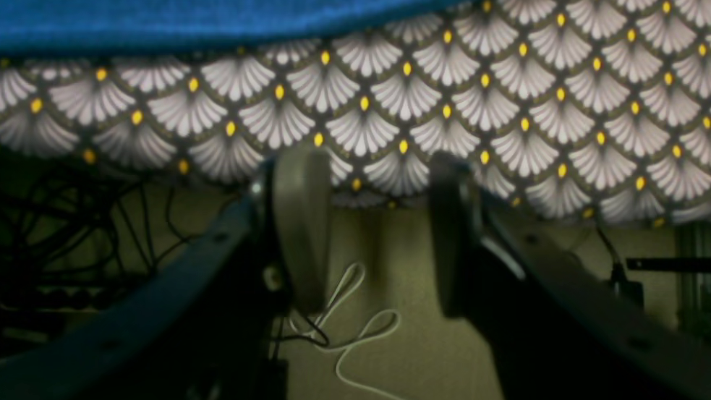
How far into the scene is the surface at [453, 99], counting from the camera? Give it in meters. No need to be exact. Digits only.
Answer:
0.19
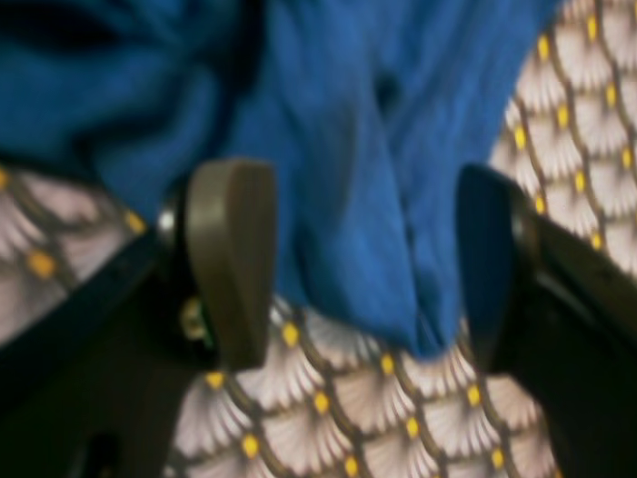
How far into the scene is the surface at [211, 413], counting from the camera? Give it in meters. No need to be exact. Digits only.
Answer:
0.16
